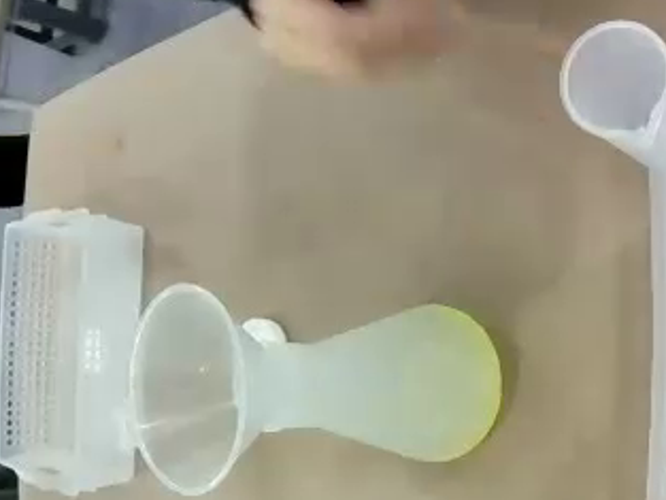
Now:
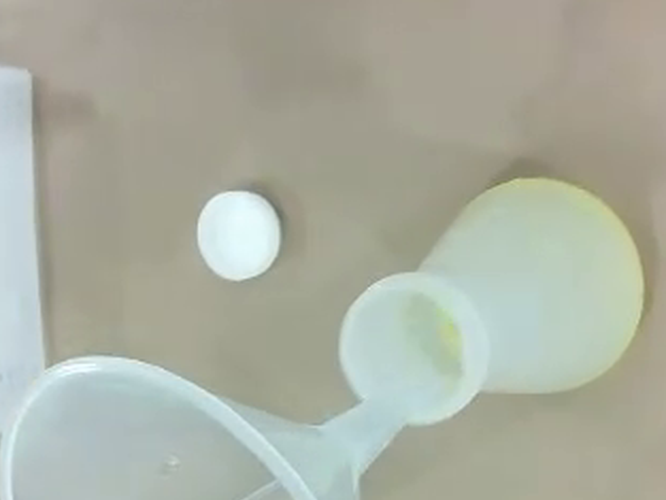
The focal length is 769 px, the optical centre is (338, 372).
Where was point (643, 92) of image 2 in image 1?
[510, 241]
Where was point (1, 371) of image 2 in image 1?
[97, 444]
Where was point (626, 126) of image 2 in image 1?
[499, 267]
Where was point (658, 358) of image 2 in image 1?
[521, 439]
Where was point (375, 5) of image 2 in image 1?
[350, 188]
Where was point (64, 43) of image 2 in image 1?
[165, 208]
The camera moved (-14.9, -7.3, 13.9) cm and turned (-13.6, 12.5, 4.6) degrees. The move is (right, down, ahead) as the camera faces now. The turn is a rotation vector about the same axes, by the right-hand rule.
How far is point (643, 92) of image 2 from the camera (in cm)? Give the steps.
In image 1: (510, 241)
Lens distortion: too large to triangulate
Depth ≈ 32.7 cm
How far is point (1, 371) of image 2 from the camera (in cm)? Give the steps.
In image 1: (97, 444)
Lens distortion: too large to triangulate
Depth ≈ 54.9 cm
